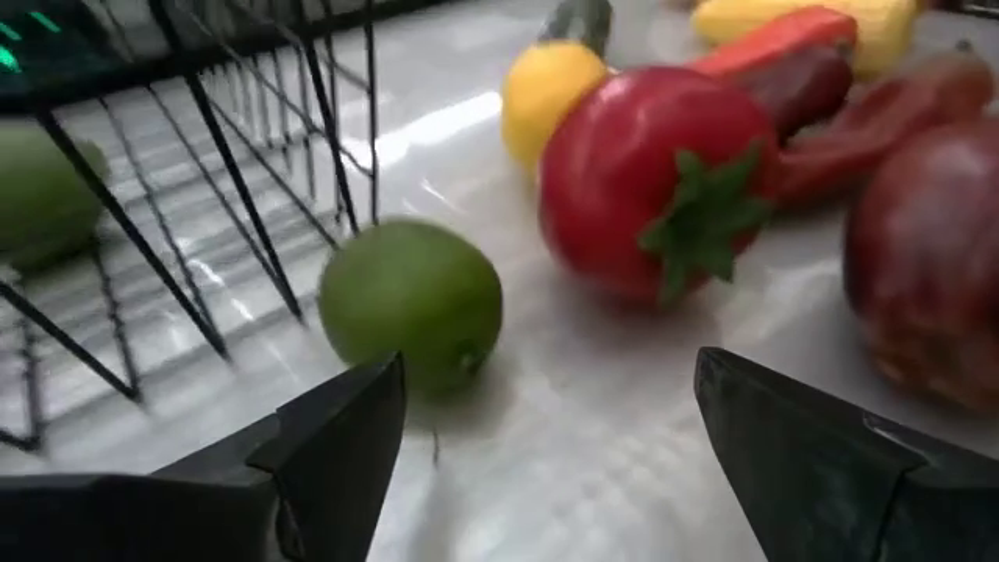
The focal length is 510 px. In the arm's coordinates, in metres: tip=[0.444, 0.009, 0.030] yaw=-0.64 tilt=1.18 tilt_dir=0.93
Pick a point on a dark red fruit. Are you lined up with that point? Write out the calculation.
Dark red fruit: pixel (929, 248)
Going straight down, the gripper lands at: (543, 460)
Offset right in the image ≈ 0.087 m
Offset up in the image ≈ 0.022 m
Image right, in the arm's axes = (cos(yaw), sin(yaw)) = (cos(-0.64), sin(-0.64)) = (0.802, -0.597)
Image up, in the arm's axes = (-sin(yaw), cos(yaw)) = (0.597, 0.802)
Move = offset right × image right + offset up × image up = 0.087 × (0.802, -0.597) + 0.022 × (0.597, 0.802) = (0.083, -0.034) m
Goal = tip + move = (0.444, 0.009) + (0.083, -0.034) = (0.527, -0.025) m
Length of the move = √(0.083² + (-0.034)²) = 0.090 m
Lined up (within 0.02 m)? 0.090 ≥ 0.02, so no
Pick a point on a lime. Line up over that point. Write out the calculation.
Lime: pixel (409, 302)
Going straight down, the gripper lands at: (543, 460)
Offset right in the image ≈ -0.033 m
Offset up in the image ≈ 0.019 m
Image right, in the arm's axes = (cos(yaw), sin(yaw)) = (cos(-0.64), sin(-0.64)) = (0.802, -0.597)
Image up, in the arm's axes = (-sin(yaw), cos(yaw)) = (0.597, 0.802)
Move = offset right × image right + offset up × image up = -0.033 × (0.802, -0.597) + 0.019 × (0.597, 0.802) = (-0.015, 0.035) m
Goal = tip + move = (0.444, 0.009) + (-0.015, 0.035) = (0.429, 0.044) m
Length of the move = √((-0.015)² + 0.035²) = 0.038 m
Lined up already (within 0.02 m)? 0.038 ≥ 0.02, so no
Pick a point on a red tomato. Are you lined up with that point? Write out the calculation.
Red tomato: pixel (656, 178)
Going straight down, the gripper lands at: (543, 460)
Offset right in the image ≈ 0.029 m
Offset up in the image ≈ 0.046 m
Image right, in the arm's axes = (cos(yaw), sin(yaw)) = (cos(-0.64), sin(-0.64)) = (0.802, -0.597)
Image up, in the arm's axes = (-sin(yaw), cos(yaw)) = (0.597, 0.802)
Move = offset right × image right + offset up × image up = 0.029 × (0.802, -0.597) + 0.046 × (0.597, 0.802) = (0.051, 0.020) m
Goal = tip + move = (0.444, 0.009) + (0.051, 0.020) = (0.495, 0.029) m
Length of the move = √(0.051² + 0.020²) = 0.055 m
Lined up (within 0.02 m)? 0.055 ≥ 0.02, so no
